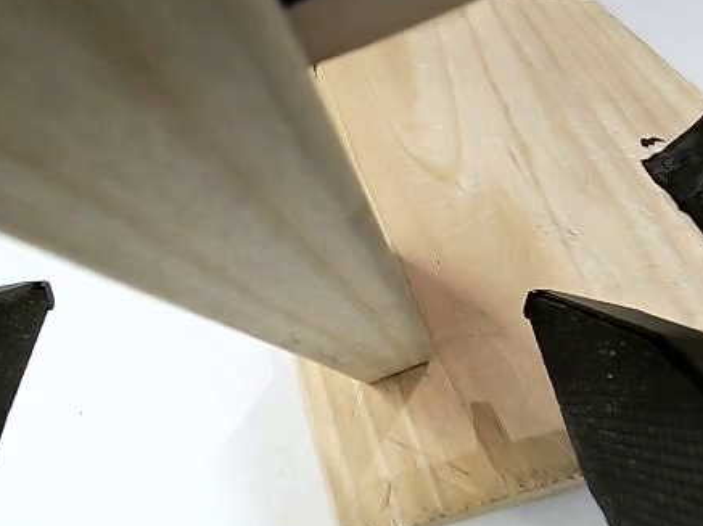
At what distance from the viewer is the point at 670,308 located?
145 mm

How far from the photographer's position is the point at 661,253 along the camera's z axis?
0.14 meters

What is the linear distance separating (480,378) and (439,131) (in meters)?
0.08

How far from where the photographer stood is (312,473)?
12.9cm

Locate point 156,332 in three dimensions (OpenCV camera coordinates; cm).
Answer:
(-6.4, 2.3, 15.5)

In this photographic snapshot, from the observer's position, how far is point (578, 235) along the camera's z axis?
0.452 ft

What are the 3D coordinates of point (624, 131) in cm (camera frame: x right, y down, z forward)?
(8.2, -4.0, 15.7)

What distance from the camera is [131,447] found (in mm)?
136

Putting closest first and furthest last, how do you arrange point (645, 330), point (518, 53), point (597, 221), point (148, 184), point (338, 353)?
point (148, 184)
point (645, 330)
point (338, 353)
point (597, 221)
point (518, 53)

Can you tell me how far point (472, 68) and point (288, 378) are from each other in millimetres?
127

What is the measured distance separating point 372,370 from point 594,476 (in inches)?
2.33

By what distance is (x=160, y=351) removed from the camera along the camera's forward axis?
5.97 inches

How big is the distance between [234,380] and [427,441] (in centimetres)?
5.8

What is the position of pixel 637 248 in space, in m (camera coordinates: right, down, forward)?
(0.074, -0.004, 0.136)

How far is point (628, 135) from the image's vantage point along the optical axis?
156mm

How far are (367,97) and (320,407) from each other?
113 millimetres

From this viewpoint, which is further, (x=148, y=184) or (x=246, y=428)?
(x=246, y=428)

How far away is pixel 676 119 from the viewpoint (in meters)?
0.16

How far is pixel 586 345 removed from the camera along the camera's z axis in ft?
0.27

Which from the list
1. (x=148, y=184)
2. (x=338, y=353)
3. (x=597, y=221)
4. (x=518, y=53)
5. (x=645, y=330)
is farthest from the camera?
(x=518, y=53)

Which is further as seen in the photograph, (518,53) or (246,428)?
(518,53)

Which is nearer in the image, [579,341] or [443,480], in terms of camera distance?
[579,341]

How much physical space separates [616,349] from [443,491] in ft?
0.22
